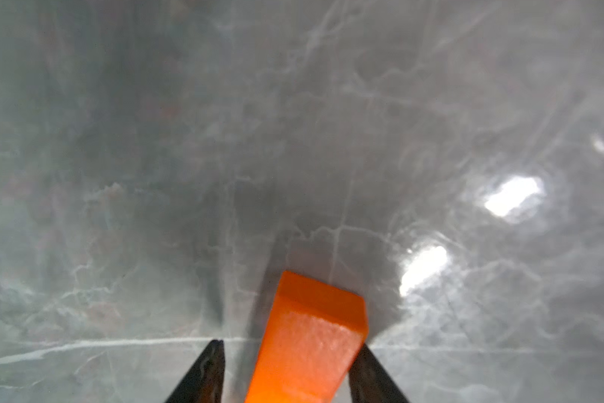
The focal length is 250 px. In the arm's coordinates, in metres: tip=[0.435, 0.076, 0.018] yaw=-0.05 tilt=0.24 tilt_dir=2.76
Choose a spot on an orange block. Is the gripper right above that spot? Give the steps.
Orange block: pixel (300, 360)
Spot straight below the gripper: (276, 355)
Error right in the image ~ 0.009 m
Error up in the image ~ 0.010 m
Image right, in the arm's axes = (cos(yaw), sin(yaw)) = (cos(-0.05), sin(-0.05)) = (0.999, -0.050)
Image up, in the arm's axes = (-sin(yaw), cos(yaw)) = (0.050, 0.999)
Move = error right * image right + error up * image up = 0.009 * (0.999, -0.050) + 0.010 * (0.050, 0.999) = (0.009, 0.010) m
New position = tip + move = (0.435, 0.076) + (0.009, 0.010) = (0.444, 0.086) m
Distance to move = sqrt(0.009**2 + 0.010**2) = 0.013 m
Lined up (within 0.02 m)? 0.013 < 0.02, so yes
